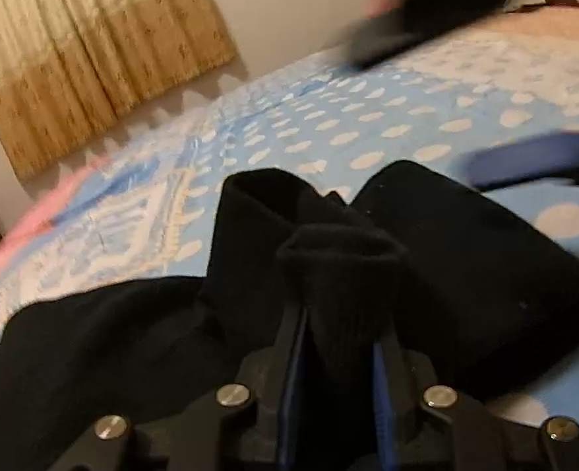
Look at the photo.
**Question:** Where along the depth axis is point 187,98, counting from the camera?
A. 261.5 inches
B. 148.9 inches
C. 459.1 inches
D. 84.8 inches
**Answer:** D.

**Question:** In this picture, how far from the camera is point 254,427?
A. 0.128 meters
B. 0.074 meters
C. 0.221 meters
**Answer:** B.

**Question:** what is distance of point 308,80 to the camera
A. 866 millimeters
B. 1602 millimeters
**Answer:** A.

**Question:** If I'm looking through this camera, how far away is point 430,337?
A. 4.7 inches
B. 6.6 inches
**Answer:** A.

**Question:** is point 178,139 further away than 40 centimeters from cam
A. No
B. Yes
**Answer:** B.

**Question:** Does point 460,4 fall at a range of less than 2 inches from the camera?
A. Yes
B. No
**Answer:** B.

